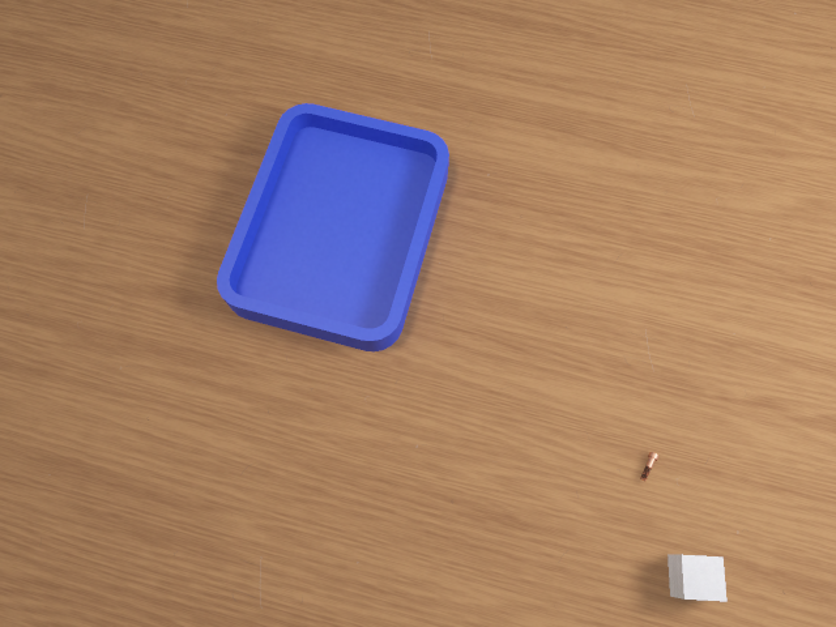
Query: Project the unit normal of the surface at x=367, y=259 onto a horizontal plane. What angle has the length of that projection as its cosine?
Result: Around 90 deg.
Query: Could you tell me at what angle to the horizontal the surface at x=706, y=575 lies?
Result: Around 0 deg.
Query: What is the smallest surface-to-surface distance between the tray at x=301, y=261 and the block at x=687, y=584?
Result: Around 215 mm.
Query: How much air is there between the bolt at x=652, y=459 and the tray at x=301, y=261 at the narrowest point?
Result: Around 178 mm.
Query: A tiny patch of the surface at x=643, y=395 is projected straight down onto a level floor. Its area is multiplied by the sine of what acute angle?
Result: Around 90 deg.
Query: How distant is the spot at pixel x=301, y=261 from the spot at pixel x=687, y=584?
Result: Around 313 mm.
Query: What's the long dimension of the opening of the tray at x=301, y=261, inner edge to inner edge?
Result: Around 144 mm.
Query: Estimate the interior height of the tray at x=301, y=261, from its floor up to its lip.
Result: Around 17 mm.
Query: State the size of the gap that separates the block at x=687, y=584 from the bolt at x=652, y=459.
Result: Around 44 mm.
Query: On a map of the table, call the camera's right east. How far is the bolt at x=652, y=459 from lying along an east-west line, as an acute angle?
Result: Around 60 deg.
